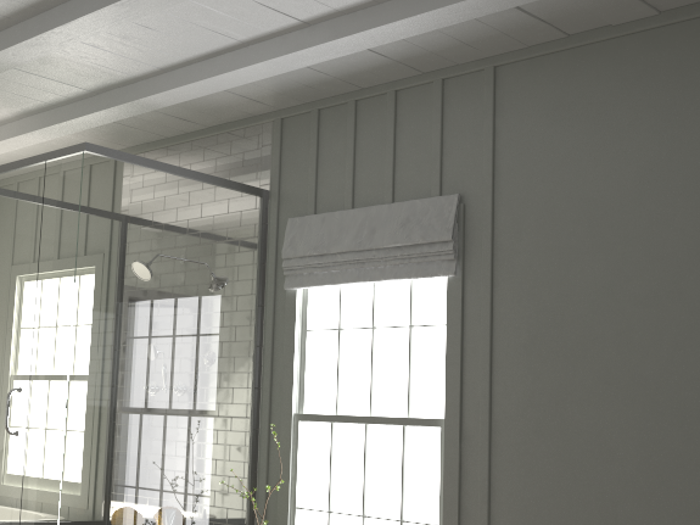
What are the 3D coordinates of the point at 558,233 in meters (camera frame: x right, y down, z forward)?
(0.84, -0.12, 4.65)

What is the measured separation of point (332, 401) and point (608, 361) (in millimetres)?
1442

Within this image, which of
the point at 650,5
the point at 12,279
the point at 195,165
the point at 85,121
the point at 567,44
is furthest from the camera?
the point at 195,165

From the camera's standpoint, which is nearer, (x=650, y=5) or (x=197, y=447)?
(x=650, y=5)

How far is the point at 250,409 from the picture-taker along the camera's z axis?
18.3 ft

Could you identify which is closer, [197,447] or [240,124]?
[197,447]

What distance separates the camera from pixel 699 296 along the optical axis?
425 cm

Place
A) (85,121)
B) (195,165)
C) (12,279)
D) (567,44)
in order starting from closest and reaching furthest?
(567,44), (12,279), (85,121), (195,165)

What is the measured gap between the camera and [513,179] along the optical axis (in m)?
4.82

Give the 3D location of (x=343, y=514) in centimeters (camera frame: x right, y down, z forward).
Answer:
(-3, 119, 515)

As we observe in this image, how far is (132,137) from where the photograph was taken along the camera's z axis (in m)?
6.35

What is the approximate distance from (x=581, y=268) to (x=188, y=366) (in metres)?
1.92

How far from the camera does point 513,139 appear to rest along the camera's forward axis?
4.85m

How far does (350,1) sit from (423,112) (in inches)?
38.0

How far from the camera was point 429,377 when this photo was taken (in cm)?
500

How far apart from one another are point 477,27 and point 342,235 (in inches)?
48.5

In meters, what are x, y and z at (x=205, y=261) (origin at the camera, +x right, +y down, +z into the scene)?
(-0.73, -0.01, 5.42)

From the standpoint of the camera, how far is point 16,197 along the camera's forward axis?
17.1 feet

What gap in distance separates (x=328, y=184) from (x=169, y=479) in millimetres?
1669

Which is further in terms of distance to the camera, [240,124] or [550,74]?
[240,124]

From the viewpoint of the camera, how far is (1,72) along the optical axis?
489cm

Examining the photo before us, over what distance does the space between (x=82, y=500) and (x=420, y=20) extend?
2.52 m

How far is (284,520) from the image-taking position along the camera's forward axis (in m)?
5.35
